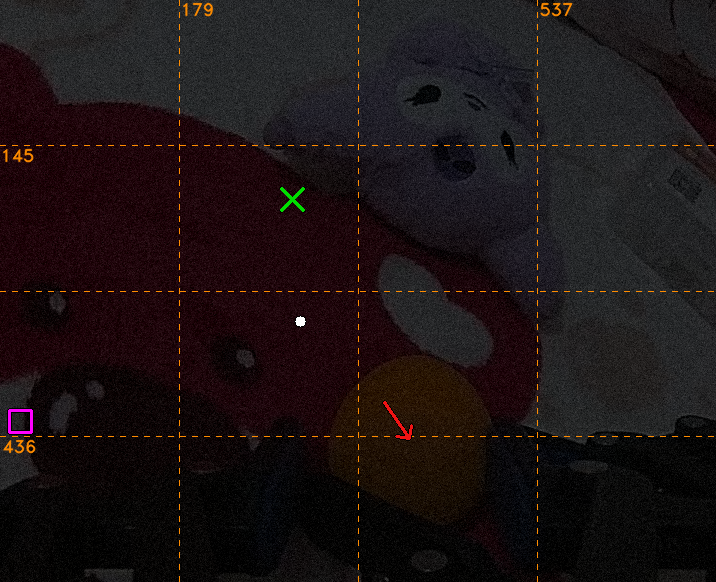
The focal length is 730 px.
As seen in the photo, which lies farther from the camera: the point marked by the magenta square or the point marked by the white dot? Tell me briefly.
That's the point marked by the white dot.
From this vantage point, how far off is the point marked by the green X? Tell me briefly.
I'd say 0.222 meters.
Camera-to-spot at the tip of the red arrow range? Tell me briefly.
About 0.157 meters.
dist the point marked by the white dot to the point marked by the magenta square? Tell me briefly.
I'd say 0.080 meters.
